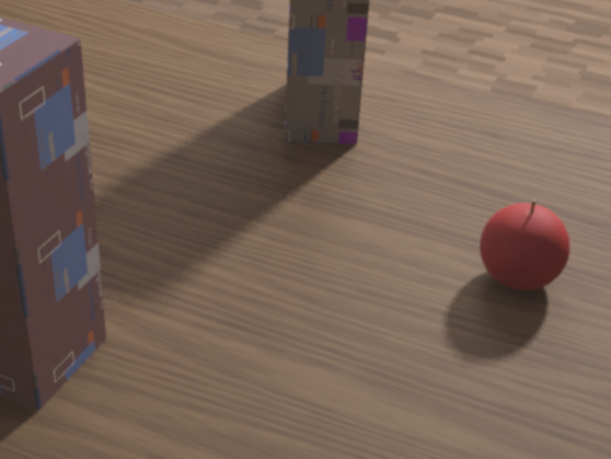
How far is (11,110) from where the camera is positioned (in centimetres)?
50.7

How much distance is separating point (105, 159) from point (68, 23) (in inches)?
9.92

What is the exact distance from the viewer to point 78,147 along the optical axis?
0.571 meters

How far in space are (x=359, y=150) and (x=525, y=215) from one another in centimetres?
19.9

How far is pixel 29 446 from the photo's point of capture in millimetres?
589

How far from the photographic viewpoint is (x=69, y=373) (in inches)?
24.85

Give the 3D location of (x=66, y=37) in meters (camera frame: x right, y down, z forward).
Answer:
(-0.122, -0.097, 0.543)

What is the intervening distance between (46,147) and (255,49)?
481mm

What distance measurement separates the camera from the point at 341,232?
30.19 inches

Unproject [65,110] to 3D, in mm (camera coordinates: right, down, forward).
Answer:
(-124, -61, 549)

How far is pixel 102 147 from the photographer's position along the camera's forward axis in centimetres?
84.7

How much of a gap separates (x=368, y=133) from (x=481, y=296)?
22.1 cm

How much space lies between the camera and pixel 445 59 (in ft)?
8.141

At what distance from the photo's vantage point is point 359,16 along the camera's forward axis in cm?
80.3

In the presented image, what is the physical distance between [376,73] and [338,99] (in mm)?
139

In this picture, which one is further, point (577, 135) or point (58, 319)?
point (577, 135)

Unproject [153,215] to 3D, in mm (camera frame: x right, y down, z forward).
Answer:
(-110, -10, 774)

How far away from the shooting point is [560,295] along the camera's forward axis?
2.361ft

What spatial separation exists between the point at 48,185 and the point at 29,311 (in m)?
0.070
